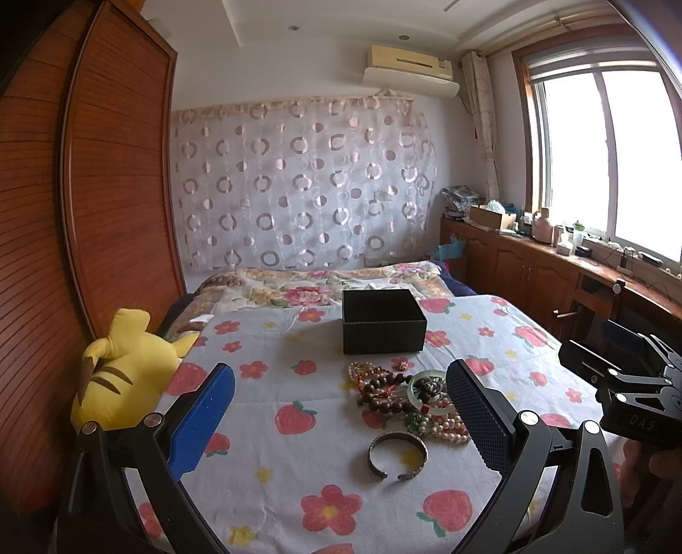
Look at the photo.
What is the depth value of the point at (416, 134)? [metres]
1.98 meters.
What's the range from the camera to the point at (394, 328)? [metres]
0.38 meters.
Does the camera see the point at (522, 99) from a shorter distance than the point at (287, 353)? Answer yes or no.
No.
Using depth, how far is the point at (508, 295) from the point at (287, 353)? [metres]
1.67 meters.
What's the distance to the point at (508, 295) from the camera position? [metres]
1.54 meters.
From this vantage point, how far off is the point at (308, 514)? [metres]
0.17 meters.
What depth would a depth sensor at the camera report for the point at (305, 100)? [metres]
1.75 meters.
